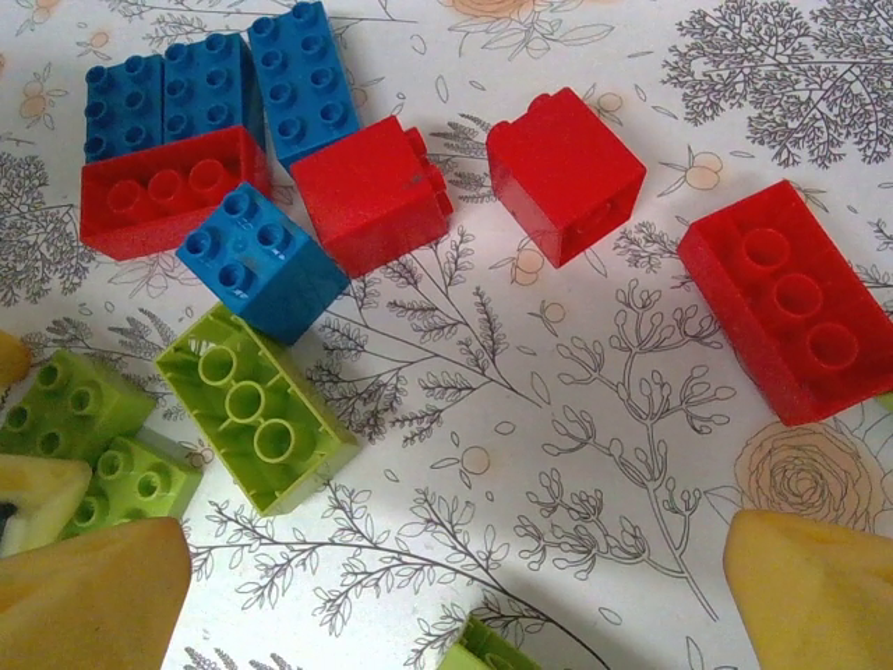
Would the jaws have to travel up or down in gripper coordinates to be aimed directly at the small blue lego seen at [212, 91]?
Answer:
up
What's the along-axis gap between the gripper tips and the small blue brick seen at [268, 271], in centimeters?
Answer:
8.3 cm
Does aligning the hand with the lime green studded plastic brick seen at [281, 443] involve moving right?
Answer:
nope
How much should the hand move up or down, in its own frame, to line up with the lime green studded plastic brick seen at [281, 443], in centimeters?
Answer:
down by 3.1 cm
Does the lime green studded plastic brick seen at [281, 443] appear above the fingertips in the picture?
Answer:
yep
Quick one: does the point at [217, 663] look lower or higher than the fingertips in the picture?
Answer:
lower
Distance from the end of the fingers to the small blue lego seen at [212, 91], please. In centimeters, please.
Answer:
18.9 cm
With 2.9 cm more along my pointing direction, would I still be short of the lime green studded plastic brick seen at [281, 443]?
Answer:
yep
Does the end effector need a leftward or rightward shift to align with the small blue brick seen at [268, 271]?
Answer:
left
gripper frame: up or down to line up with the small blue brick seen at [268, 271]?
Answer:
up
